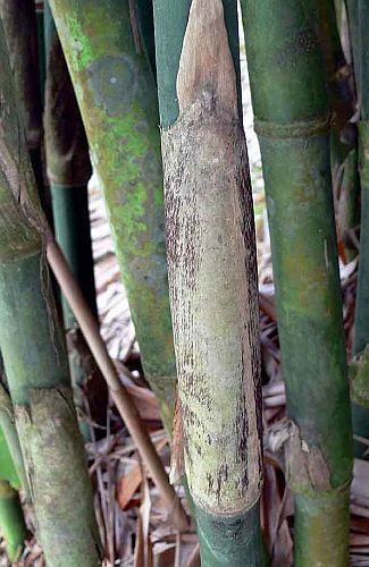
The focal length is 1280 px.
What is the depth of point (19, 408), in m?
1.303
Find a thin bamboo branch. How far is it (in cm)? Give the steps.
Pixel: (115, 382)
Endpoints: (49, 235), (183, 530)
Size in the image = sqrt((183 - 49)^2 + (530 - 235)^2) = 324 px
True size: about 36.0 cm
Distance from the camera = focal length * true size / size in the image = 1280 * 36.0 / 324 = 142.2 cm
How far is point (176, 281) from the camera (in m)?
1.084
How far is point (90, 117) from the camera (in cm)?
120.0
